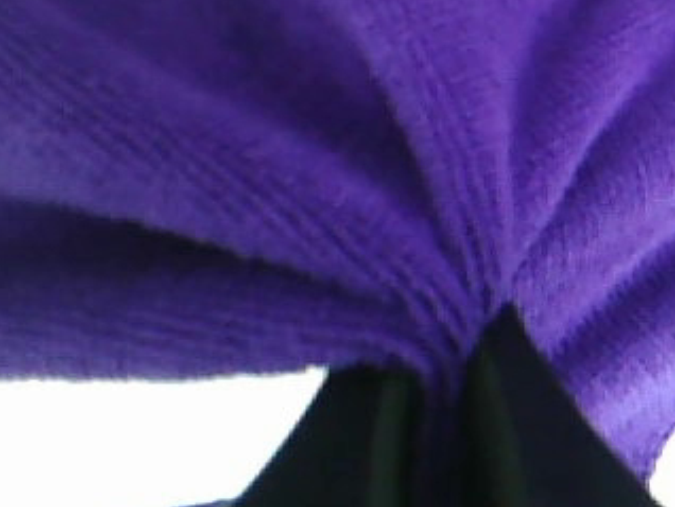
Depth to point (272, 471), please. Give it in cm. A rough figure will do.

That's 9 centimetres.

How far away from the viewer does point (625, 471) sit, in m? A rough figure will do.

Somewhere near 0.09 metres.

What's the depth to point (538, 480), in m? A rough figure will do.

Looks like 0.08 metres.

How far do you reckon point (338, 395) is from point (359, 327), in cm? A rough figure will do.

approx 1 centimetre

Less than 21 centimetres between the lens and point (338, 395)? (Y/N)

Y

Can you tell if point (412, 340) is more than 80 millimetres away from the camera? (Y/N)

Y

